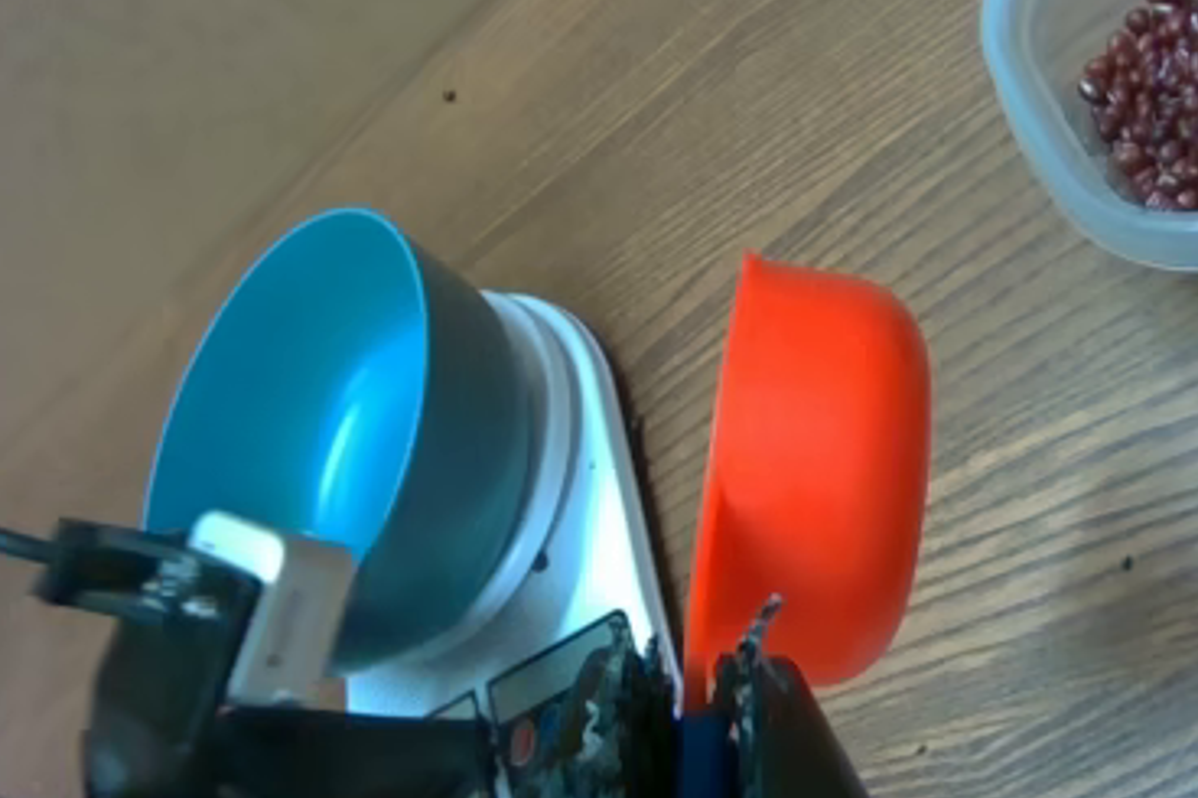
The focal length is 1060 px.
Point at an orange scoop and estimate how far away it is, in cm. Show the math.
Pixel: (818, 460)
Edges: (709, 480), (921, 510)
Size in the image = √((921 − 709)² + (510 − 480)²) = 214 px
True size ≈ 2.7 cm
Distance from the camera = focal length × true size / size in the image = 1060 × 2.7 / 214 = 13.4 cm
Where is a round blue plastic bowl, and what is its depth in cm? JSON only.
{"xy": [349, 428], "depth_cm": 43.4}
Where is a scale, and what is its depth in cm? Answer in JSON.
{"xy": [574, 587], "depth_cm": 36.2}
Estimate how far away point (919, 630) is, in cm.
30.4
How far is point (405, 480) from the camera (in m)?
0.306
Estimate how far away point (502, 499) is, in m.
0.347
